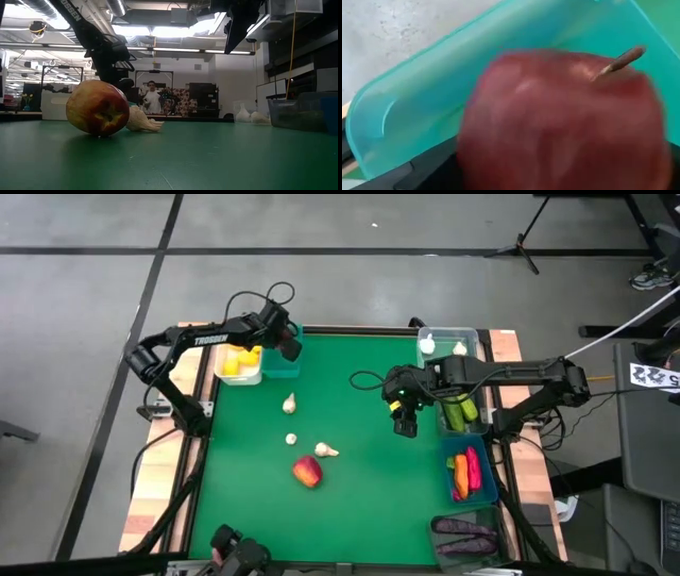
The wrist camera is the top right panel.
(1) How far are the fingers' ends from the blurred red apple at pixel x=567, y=145?
Solution: 1.5 inches
